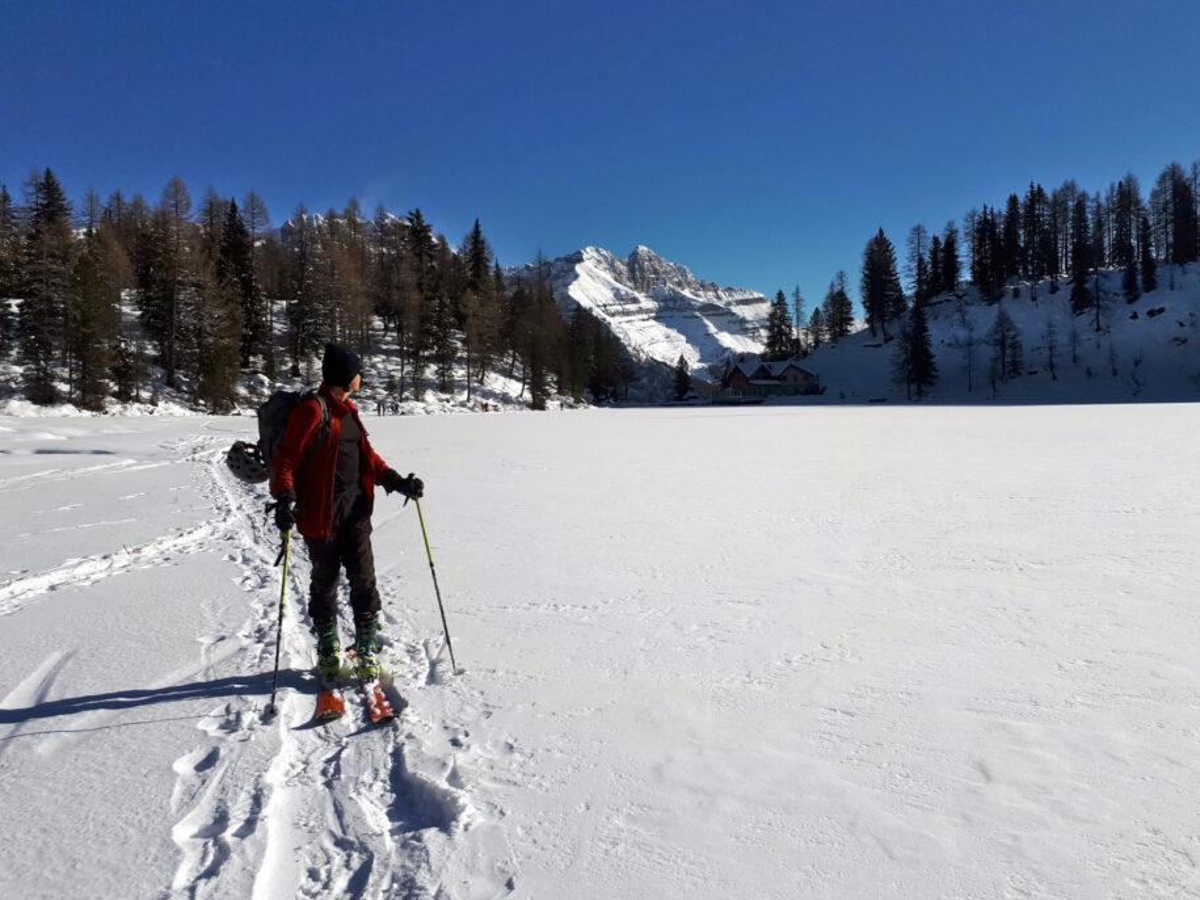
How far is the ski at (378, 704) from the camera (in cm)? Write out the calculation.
Edges: (370, 681), (383, 723)
Real size ≈ 24.2 cm
Apparent size = sqrt((383 - 370)^2 + (723 - 681)^2) = 44 px
Focal length ≈ 640 px
Distance from the camera = focal length * real size / apparent size = 640 * 24.2 / 44 = 352.0 cm
